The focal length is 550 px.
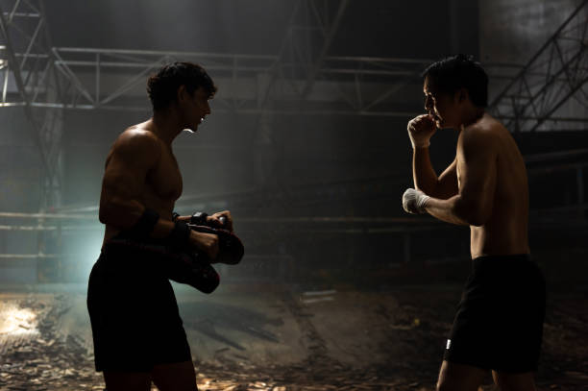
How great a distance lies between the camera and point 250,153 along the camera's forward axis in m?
14.1

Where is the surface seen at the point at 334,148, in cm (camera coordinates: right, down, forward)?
(105, -121, 1413)

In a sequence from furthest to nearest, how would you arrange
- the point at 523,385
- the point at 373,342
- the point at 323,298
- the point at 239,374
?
the point at 323,298
the point at 373,342
the point at 239,374
the point at 523,385

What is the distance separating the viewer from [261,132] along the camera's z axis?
13.3 metres

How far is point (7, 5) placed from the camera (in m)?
12.0

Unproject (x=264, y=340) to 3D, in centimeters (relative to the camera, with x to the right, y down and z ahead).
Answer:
(-38, 190, 721)

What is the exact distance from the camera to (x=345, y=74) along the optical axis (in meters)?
13.9

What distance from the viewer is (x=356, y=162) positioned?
14.2m

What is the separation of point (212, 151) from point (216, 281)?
38.3 ft

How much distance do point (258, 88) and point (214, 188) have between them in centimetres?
283

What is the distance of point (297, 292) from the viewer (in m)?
9.16

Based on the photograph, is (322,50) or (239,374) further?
(322,50)

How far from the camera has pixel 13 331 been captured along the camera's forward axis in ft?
24.0

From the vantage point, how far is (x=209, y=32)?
1316cm

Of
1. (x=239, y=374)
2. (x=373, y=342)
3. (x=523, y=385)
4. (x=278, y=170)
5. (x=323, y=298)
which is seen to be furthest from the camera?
(x=278, y=170)

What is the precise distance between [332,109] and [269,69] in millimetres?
2797

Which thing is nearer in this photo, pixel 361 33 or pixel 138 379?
pixel 138 379

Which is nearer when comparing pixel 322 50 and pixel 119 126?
pixel 322 50

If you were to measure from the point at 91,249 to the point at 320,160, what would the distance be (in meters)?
6.22

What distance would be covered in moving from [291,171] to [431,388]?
8858 millimetres

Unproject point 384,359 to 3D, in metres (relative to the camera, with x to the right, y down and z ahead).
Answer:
(1.11, 2.00, 6.70)

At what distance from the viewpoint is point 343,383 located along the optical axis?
5711 mm

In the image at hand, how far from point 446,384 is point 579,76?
525 inches
